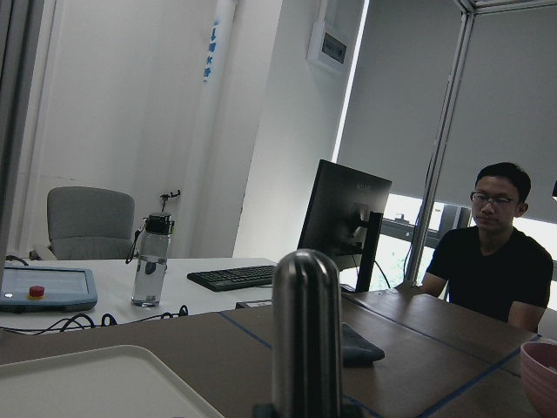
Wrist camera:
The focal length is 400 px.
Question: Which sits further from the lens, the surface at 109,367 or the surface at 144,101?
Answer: That would be the surface at 144,101.

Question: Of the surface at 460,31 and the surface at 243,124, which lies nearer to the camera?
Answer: The surface at 460,31 is nearer the lens.

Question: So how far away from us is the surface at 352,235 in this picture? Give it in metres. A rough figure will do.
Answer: Close to 1.3 m.

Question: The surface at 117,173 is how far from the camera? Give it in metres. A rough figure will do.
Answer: That's 2.6 m.

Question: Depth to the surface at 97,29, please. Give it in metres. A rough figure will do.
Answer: Looks like 2.3 m.

